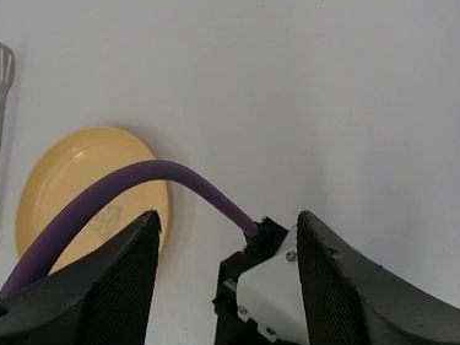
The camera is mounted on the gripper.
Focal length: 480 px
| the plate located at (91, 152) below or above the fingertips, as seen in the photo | above |
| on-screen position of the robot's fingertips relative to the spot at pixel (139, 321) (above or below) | above |
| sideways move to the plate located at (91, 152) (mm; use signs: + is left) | 160 |
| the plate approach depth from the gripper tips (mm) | 268 |
